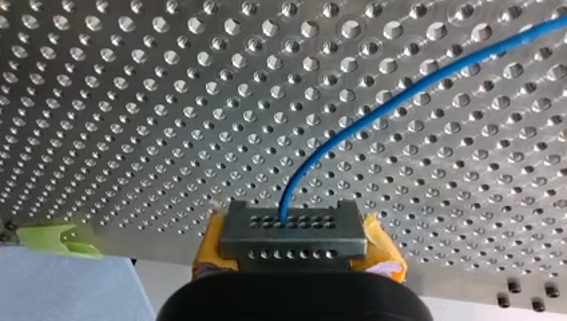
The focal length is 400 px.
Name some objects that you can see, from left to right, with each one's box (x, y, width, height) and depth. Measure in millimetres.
- light blue panel: [0, 247, 155, 74], 518 mm
- green plastic clip: [16, 221, 87, 37], 425 mm
- black bolt: [497, 293, 14, 16], 366 mm
- black bolt: [508, 278, 14, 16], 346 mm
- black bolt: [532, 297, 14, 16], 359 mm
- black bolt: [544, 282, 16, 16], 342 mm

